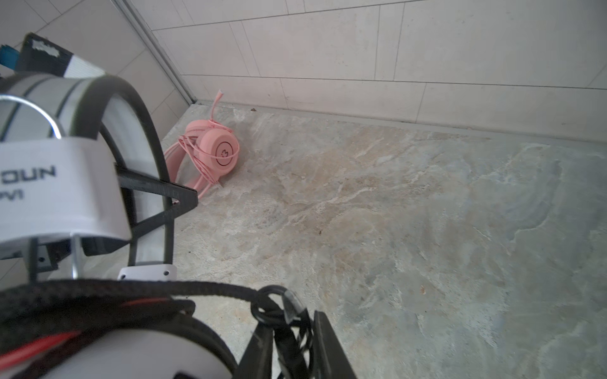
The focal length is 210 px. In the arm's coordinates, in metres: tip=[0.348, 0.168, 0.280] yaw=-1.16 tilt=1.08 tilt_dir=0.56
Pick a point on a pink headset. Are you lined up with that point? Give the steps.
Pink headset: pixel (218, 151)
Spot straight below the gripper: (289, 326)
Error right in the image ~ -0.212 m
Error up in the image ~ 0.343 m
Image right, in the arm's axes = (cos(yaw), sin(yaw)) = (cos(-1.16), sin(-1.16)) = (0.399, -0.917)
Image up, in the arm's axes = (-sin(yaw), cos(yaw)) = (0.917, 0.399)
Move = error right * image right + error up * image up = -0.212 * (0.399, -0.917) + 0.343 * (0.917, 0.399) = (0.230, 0.331) m
Target = tip + move = (0.348, 0.168) + (0.230, 0.331) = (0.578, 0.499) m
Distance to move = sqrt(0.230**2 + 0.331**2) = 0.403 m
Lined up (within 0.02 m)? 0.403 >= 0.02, so no
